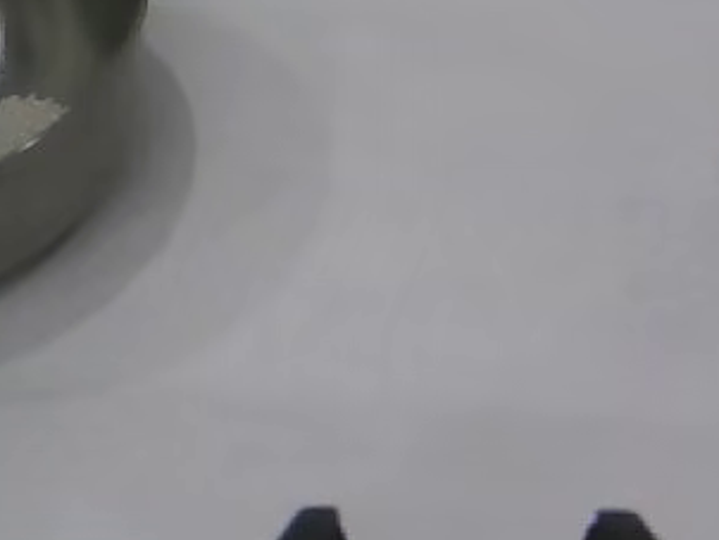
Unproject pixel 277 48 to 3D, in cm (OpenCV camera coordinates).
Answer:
(-3.4, -9.4, 52.5)

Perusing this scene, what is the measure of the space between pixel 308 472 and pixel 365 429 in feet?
0.076

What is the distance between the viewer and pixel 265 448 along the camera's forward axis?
0.389 m

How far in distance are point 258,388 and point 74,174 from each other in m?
0.092

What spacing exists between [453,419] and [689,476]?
0.076 m

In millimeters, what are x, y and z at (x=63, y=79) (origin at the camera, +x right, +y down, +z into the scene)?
(-114, -74, 489)

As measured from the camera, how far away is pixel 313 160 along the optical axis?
0.477 metres

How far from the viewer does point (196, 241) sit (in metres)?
0.452

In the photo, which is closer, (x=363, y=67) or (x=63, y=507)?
(x=63, y=507)

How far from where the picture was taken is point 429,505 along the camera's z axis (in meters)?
0.370

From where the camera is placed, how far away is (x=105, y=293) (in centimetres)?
43.8

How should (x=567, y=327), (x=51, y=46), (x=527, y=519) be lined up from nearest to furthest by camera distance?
(x=527, y=519) < (x=567, y=327) < (x=51, y=46)

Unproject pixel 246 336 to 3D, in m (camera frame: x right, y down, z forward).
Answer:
(-0.038, 0.023, 0.420)

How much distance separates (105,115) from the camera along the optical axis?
1.332 ft

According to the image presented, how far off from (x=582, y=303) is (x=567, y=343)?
0.019 m

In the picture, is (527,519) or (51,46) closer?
(527,519)

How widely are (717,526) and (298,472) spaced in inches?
5.07

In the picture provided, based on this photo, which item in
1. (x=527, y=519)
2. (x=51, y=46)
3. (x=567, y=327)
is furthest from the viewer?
(x=51, y=46)

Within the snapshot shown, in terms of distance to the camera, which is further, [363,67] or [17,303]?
[363,67]

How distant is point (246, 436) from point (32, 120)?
6.73 inches

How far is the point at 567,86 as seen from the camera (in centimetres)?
49.7

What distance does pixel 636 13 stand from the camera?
52.7 cm

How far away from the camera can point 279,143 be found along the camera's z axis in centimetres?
48.4
